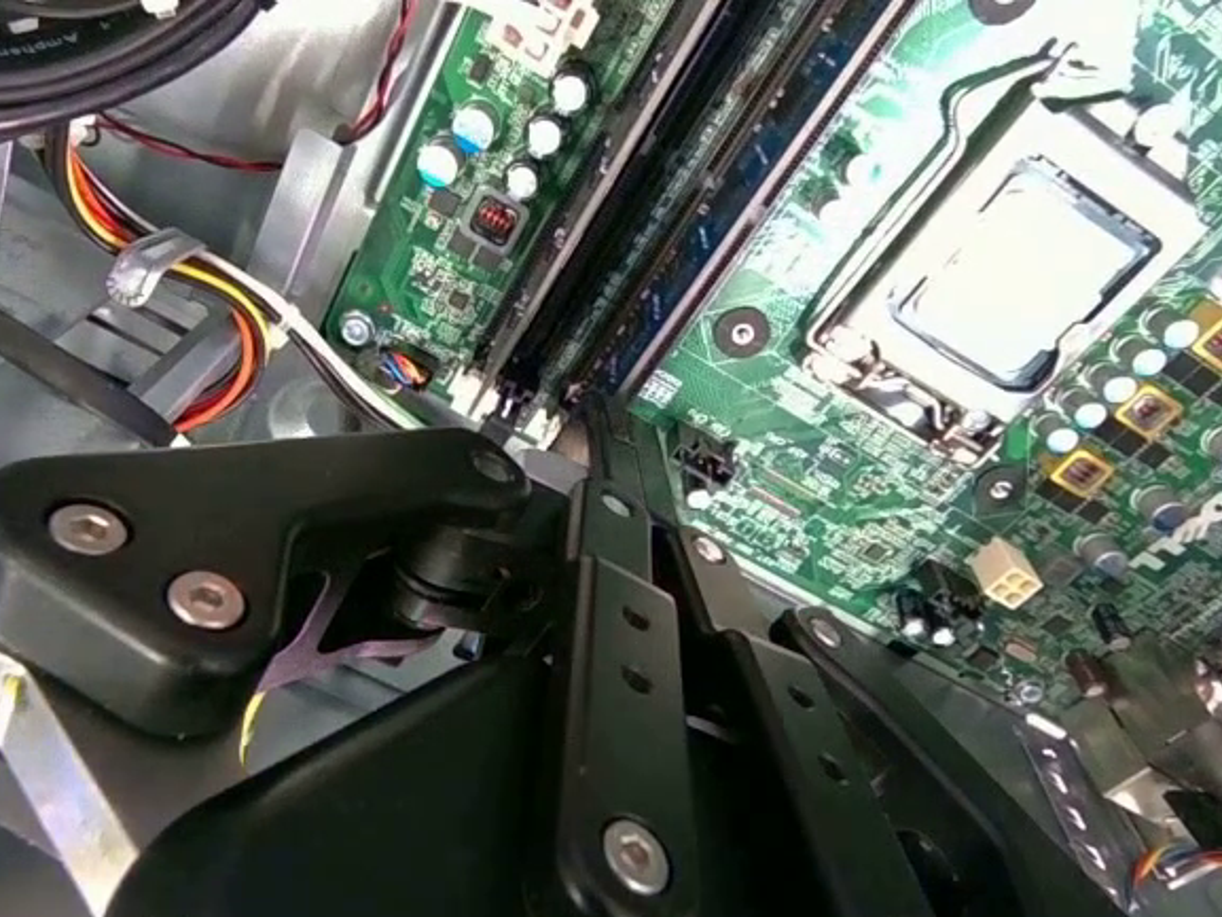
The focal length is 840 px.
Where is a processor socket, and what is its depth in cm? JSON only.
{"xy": [1038, 227], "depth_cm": 16.0}
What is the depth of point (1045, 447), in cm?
18.8
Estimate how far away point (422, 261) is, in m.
0.179
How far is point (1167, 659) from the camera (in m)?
0.219
